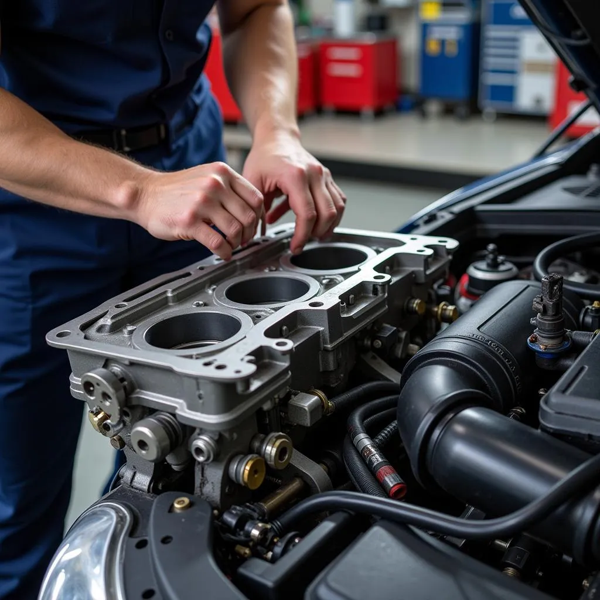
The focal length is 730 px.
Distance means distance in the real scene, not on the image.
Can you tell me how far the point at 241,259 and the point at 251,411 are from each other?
1.22 feet

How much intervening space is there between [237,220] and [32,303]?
0.43 metres

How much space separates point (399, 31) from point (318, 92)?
853 mm

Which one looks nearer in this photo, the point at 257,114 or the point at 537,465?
the point at 537,465

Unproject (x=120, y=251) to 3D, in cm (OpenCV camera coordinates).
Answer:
(-31, -8, 125)

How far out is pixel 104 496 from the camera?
794 millimetres

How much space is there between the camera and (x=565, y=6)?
3.75ft

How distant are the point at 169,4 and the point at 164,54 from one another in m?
0.08

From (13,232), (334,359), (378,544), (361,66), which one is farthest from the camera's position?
(361,66)

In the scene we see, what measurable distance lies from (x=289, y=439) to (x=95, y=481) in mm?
1586

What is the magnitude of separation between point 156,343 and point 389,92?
5.35 m

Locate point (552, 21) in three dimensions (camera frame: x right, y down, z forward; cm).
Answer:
(41, -45, 120)

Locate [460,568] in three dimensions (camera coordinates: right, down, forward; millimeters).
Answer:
(134, 224, 611)

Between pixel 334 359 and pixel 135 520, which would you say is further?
pixel 334 359

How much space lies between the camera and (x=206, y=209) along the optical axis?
3.08ft

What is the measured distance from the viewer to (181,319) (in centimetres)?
88

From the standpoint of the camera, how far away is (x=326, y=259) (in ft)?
3.63

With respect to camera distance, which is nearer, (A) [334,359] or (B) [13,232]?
(A) [334,359]

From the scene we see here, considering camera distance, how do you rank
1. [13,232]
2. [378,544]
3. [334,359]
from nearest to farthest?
[378,544]
[334,359]
[13,232]

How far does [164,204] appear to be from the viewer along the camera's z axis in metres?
0.96

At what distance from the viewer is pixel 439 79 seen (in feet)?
18.1

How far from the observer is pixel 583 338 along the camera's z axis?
2.75 feet

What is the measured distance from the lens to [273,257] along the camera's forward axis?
110 cm
